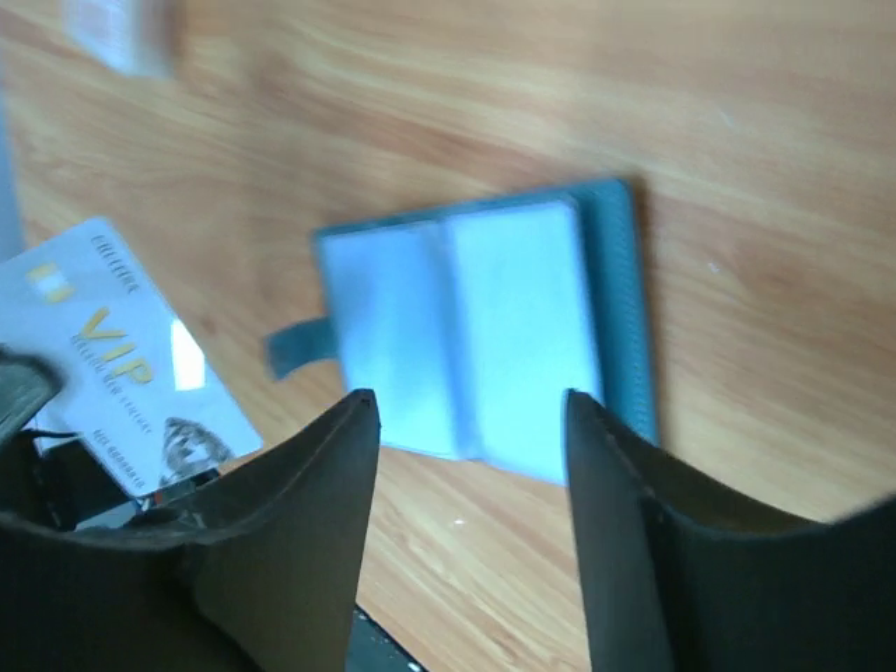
Question: Tell me the distance from the camera to the white VIP credit card.
Answer: about 6.9 in

Question: Figure out the length of the white VIP credit card.
Answer: about 3.2 in

